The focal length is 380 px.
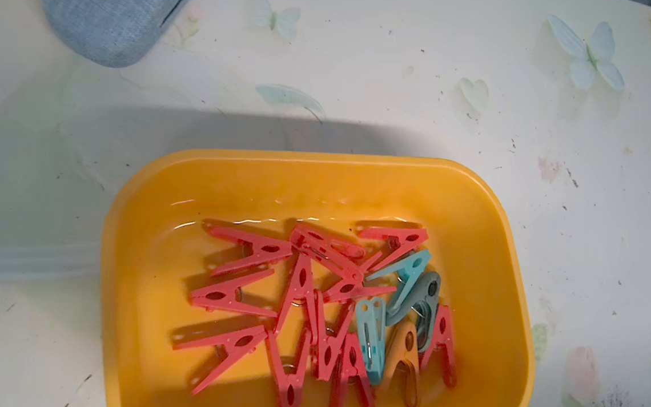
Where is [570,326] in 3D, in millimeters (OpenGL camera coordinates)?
(224, -108, -356)

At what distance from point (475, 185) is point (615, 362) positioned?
0.252 m

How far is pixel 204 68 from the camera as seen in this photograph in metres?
0.286

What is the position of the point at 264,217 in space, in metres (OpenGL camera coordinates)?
(-0.043, -0.011, -0.265)

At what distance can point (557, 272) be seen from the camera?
36.9cm

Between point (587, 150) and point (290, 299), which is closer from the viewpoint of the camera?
point (290, 299)

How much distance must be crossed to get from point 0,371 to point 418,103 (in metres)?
0.349

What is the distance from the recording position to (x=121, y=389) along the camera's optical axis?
154 millimetres

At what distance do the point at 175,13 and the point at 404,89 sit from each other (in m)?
0.191

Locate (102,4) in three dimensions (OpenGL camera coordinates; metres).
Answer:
(-0.131, 0.106, -0.234)

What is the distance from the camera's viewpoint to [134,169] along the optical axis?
24.5cm

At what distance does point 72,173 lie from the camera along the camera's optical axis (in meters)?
0.230

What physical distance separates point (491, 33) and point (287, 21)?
0.718ft

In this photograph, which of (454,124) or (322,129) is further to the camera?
(454,124)

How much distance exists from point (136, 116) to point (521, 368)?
0.955 ft

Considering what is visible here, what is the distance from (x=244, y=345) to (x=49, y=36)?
0.221 meters

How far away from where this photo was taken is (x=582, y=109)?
45.1 centimetres

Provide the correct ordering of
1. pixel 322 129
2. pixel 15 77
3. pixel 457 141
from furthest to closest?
pixel 457 141 → pixel 322 129 → pixel 15 77

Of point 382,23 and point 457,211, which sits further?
point 382,23

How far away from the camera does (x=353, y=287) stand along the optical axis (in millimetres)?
266

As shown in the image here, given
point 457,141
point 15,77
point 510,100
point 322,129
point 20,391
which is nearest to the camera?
point 20,391

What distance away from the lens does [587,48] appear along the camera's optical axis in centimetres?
48.5

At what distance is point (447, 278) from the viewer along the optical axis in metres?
0.301
